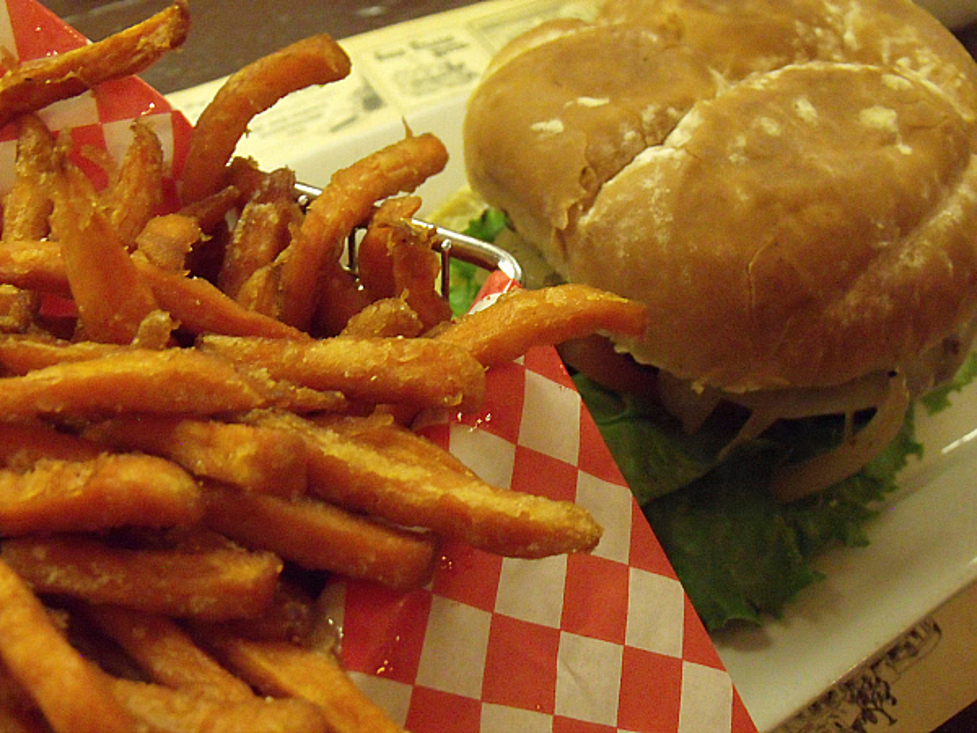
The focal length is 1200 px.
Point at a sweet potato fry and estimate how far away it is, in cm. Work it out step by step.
Position in the image: (432, 491)
Edge pixels: (256, 419), (591, 546)
Size in the image = √((591 − 256)² + (546 − 419)²) = 358 px
Actual size ≈ 6.5 cm
Depth = focal length × actual size ÷ size in the image = 1200 × 6.5 ÷ 358 = 21.8 cm
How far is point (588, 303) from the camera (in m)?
0.251
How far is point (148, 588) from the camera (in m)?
0.203
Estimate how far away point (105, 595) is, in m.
0.202
